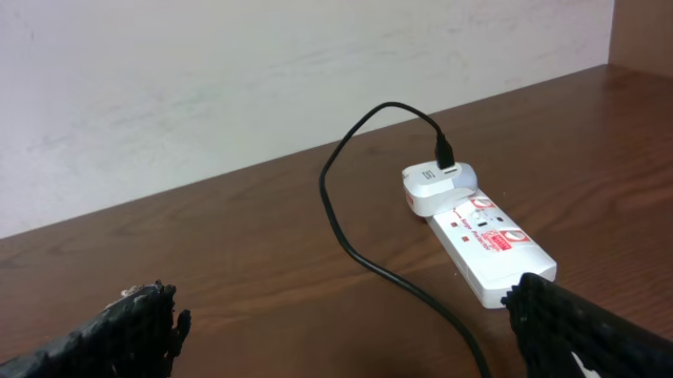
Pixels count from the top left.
What's the straight-line gap from fingertip to the white plug located at (437, 188), in inches?
about 10.3 in

